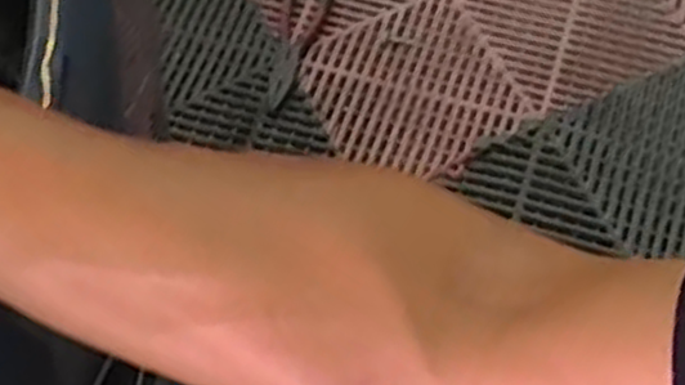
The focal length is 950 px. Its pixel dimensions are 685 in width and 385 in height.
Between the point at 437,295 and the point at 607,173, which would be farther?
the point at 607,173

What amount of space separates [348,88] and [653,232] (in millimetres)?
351

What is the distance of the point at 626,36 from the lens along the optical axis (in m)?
1.027

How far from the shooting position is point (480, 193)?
952 mm

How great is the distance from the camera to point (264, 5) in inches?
42.12

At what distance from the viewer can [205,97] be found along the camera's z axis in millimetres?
1027

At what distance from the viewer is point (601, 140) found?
0.967 metres

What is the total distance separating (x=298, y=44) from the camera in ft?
3.421

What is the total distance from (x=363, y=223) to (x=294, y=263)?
0.026m

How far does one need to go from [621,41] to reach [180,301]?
82.6 centimetres

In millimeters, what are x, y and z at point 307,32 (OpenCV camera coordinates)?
(-38, -175, 1049)

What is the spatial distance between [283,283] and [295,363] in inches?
1.01

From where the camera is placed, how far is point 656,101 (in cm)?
98.0

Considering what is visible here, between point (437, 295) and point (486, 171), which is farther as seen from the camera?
point (486, 171)

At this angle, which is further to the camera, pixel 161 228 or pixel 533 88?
pixel 533 88

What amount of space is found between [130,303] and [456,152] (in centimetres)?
68.4

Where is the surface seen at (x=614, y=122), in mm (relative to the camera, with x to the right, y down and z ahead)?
(285, -73, 974)

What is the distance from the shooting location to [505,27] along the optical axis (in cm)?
103.6

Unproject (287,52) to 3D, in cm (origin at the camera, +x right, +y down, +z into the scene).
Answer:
(-5.8, -15.2, 103.8)

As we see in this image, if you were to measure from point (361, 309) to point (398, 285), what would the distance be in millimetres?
14

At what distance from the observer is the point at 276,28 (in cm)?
105.2
